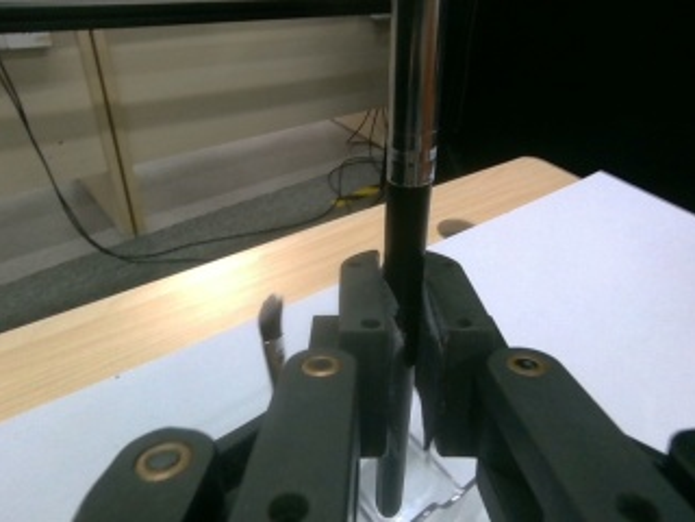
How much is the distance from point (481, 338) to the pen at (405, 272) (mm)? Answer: 19
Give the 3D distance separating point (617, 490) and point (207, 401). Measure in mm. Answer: 272
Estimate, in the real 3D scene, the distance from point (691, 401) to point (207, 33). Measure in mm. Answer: 1361
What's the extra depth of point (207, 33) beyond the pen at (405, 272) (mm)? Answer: 1209
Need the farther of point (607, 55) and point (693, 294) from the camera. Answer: point (607, 55)
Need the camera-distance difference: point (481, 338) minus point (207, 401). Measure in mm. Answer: -216
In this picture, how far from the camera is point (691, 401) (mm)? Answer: 322
